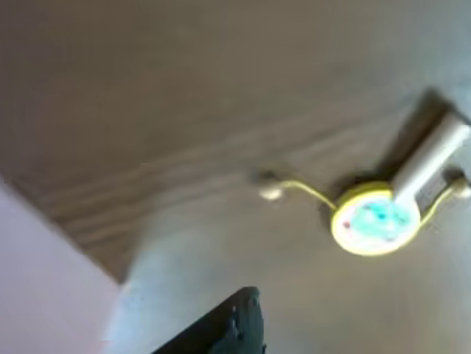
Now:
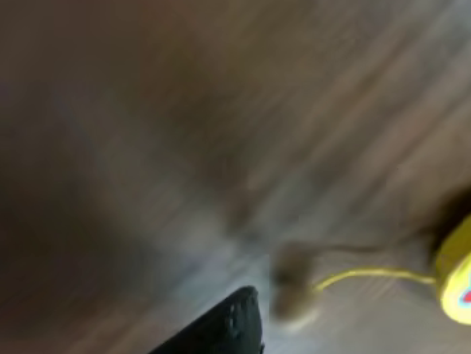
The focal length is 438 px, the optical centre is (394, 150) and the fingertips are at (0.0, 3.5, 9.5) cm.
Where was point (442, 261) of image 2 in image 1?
[341, 200]
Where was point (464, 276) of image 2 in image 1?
[348, 211]
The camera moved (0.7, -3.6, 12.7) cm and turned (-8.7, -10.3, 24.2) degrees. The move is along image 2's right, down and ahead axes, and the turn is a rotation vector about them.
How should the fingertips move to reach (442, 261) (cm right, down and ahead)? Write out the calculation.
Same point in image 1: (341, 200)
Lens distortion: small
Without the rotation = (341, 200) rotated by (8.7, 10.3, -24.2) degrees = (429, 136)
Shift in y = 136 - 261 = -125 px
Pixels from centre = 136 - 150 = -14 px
Depth = (focal length · move down - pixels from centre · move ahead) / shift = (438 · (-3.6) - (-14) · 12.7) / (-125) = (-1576.8 - (-177.8)) / (-125) = -1399 / (-125) = 11.2 cm
Right of the camera = (x - centre x) · depth / focal length = (442 - 394) · 11.2 / 438 = 1.2 cm
Down from the camera = (y - centre y) · depth / focal length = (261 - 150) · 11.2 / 438 = 2.8 cm
Offset = (right, down, depth) - fingertips = (1.2, 2.8, 11.2) - (0.0, 3.5, 9.5) = (1.2, -0.7, 1.7) cm
Would the fingertips close on that exact spot? no
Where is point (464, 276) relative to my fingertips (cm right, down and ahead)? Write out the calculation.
Same point in image 1: (348, 211)
Lens distortion: small
Without the rotation = (348, 211) rotated by (8.7, 10.3, -24.2) degrees = (440, 143)
Shift in y = 143 - 276 = -133 px
Pixels from centre = 143 - 150 = -7 px
Depth = (focal length · move down - pixels from centre · move ahead) / shift = (438 · (-3.6) - (-7) · 12.7) / (-133) = (-1576.8 - (-88.9)) / (-133) = -1487.9 / (-133) = 11.2 cm
Right of the camera = (x - centre x) · depth / focal length = (464 - 394) · 11.2 / 438 = 1.8 cm
Down from the camera = (y - centre y) · depth / focal length = (276 - 150) · 11.2 / 438 = 3.2 cm
Offset = (right, down, depth) - fingertips = (1.8, 3.2, 11.2) - (0.0, 3.5, 9.5) = (1.8, -0.3, 1.7) cm
Would the fingertips close on that exact spot? no
